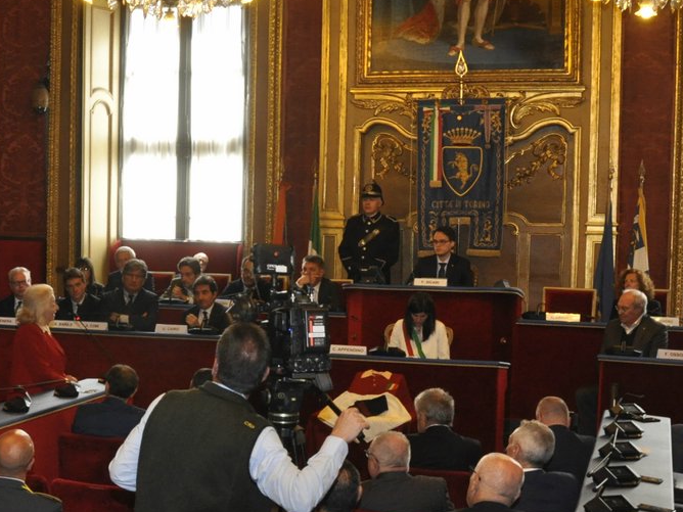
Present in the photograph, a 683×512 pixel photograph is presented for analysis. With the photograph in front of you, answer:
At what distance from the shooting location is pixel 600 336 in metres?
10.5

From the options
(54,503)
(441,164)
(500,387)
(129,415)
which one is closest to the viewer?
(54,503)

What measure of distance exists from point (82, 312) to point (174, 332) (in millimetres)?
1478

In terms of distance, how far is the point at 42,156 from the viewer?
14.5 m

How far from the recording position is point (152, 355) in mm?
9736

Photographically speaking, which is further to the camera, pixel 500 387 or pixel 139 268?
pixel 139 268

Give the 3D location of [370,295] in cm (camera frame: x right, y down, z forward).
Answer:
(24, 35, 1082)

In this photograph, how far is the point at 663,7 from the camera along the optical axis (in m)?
13.3

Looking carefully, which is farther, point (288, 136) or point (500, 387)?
point (288, 136)

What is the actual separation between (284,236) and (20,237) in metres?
3.29

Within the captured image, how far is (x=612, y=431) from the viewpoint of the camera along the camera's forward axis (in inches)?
270

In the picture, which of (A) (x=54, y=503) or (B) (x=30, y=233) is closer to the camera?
(A) (x=54, y=503)

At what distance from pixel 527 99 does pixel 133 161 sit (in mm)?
4694

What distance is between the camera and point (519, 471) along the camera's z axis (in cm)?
456

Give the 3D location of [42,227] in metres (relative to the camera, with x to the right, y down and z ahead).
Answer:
(-3.61, -0.35, 14.50)

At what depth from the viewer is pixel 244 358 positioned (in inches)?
159

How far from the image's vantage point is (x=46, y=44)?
1450cm

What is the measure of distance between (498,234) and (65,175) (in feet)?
16.8

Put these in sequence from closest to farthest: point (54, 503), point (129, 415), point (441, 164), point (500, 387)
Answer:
point (54, 503), point (129, 415), point (500, 387), point (441, 164)

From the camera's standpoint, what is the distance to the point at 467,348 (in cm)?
1064

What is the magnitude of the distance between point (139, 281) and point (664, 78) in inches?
240

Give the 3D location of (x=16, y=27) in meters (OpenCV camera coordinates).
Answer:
(-3.95, -2.81, 14.62)

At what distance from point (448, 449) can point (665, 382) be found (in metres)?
3.40
